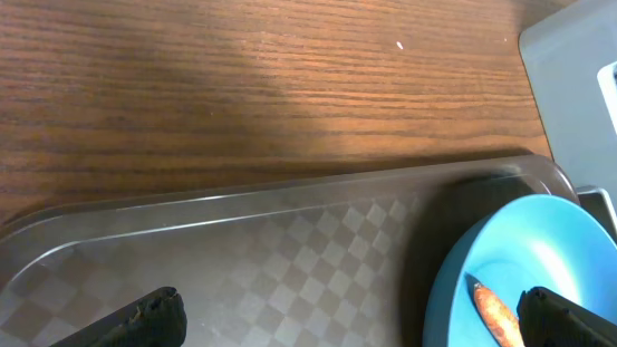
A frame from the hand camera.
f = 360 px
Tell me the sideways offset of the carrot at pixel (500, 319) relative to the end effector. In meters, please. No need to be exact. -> To line the gripper up with the carrot at pixel (500, 319), it needs to move 0.10m to the right.
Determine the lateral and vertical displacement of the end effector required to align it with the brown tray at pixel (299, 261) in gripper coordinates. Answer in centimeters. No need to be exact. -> To center the brown tray at pixel (299, 261) on the tool axis, the gripper moves 3cm to the left and 6cm down.
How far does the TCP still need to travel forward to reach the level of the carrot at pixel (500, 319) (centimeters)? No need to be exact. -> The gripper's remaining advance to be level with the carrot at pixel (500, 319) is 11cm.
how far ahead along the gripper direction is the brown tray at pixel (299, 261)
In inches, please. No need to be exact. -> The brown tray at pixel (299, 261) lies ahead of the gripper tips, along the gripper axis, by 4in.
